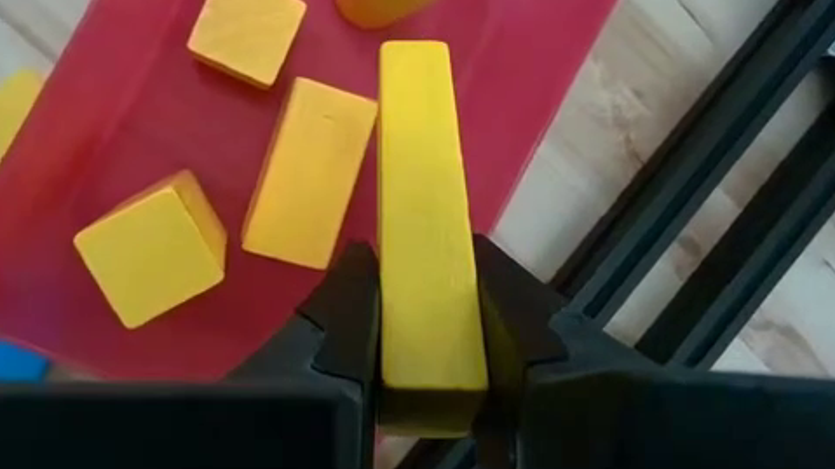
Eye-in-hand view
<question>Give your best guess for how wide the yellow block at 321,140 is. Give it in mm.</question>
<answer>30 millimeters</answer>
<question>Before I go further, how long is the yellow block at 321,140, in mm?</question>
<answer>58 millimeters</answer>
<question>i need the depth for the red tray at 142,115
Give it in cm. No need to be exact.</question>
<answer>21 centimeters</answer>
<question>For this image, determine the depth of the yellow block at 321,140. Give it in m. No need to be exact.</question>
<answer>0.19 meters</answer>
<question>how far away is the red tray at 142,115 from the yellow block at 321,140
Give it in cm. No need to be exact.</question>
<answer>7 centimeters</answer>
